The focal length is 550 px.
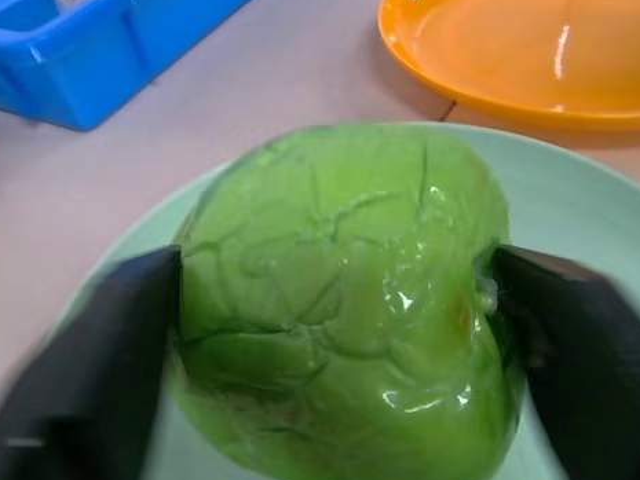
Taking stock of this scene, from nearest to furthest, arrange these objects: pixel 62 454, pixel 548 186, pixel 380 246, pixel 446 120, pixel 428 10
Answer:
pixel 62 454, pixel 380 246, pixel 548 186, pixel 446 120, pixel 428 10

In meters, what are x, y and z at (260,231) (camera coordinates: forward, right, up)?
(0.091, -0.010, 0.001)

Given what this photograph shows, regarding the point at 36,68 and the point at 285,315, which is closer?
the point at 285,315

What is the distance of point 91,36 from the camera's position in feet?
0.877

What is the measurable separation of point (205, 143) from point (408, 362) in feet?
0.695

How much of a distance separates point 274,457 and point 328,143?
56 mm

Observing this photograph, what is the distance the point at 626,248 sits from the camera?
0.545ft

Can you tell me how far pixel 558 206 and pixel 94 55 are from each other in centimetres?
23.1

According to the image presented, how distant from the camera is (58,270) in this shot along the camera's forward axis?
8.75 inches

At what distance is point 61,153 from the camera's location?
0.934 ft

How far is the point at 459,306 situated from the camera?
86mm

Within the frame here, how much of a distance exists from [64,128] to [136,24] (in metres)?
0.072

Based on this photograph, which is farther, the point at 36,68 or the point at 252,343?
the point at 36,68

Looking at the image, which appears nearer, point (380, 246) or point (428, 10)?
point (380, 246)

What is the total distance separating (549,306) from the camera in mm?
85

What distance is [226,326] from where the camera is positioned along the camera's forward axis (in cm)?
8.9

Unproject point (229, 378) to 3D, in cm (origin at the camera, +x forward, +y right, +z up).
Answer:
(8.9, -1.5, -2.3)

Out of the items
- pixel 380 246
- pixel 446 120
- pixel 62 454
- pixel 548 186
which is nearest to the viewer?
pixel 62 454

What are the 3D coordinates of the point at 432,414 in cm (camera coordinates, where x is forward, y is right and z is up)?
(8.1, 1.7, -2.6)

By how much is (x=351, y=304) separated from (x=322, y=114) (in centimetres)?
19.8

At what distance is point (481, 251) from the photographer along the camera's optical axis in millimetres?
96

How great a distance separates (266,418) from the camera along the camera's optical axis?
88 millimetres

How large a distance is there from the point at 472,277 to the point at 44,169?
25.4cm
